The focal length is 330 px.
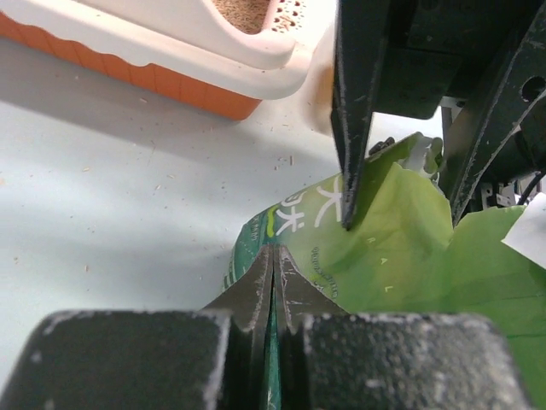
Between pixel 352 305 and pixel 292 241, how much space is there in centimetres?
6.1

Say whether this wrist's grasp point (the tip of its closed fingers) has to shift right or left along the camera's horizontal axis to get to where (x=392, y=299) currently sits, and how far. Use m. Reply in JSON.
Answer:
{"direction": "right", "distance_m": 0.055}

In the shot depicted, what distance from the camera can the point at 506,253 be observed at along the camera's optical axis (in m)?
0.117

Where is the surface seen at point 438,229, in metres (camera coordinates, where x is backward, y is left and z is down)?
(-0.146, -0.071, 0.009)

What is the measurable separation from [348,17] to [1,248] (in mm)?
324

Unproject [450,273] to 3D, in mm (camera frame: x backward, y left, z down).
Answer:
(-133, -70, 27)

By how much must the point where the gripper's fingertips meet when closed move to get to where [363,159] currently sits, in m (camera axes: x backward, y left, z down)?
(-0.019, -0.046, -0.042)

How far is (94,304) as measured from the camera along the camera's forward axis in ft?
0.961

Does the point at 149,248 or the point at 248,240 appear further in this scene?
the point at 149,248

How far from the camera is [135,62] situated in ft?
0.923

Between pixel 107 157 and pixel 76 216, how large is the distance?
68 mm

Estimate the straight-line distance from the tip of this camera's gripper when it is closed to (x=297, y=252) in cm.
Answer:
6.2

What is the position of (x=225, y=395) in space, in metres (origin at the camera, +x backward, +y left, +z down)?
(-0.038, 0.006, 0.021)

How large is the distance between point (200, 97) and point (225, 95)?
0.034 metres

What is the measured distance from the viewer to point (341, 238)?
185mm

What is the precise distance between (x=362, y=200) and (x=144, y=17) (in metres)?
0.231

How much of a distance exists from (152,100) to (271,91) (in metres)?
0.157

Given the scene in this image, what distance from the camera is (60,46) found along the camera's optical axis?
0.325 m

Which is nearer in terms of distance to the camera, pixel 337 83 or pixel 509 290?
pixel 509 290

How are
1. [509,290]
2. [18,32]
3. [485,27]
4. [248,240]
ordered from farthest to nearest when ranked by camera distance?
[18,32], [248,240], [485,27], [509,290]

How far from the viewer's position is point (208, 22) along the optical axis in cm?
26.7

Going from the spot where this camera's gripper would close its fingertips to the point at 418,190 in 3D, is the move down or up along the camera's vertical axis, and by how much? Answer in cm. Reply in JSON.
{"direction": "up", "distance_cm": 2.6}

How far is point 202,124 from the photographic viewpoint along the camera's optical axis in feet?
1.276

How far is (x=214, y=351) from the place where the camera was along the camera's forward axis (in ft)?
0.108

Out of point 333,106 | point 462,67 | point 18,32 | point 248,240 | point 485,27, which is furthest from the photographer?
point 18,32

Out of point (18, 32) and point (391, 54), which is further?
point (18, 32)

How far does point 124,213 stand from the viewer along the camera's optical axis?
32.7 cm
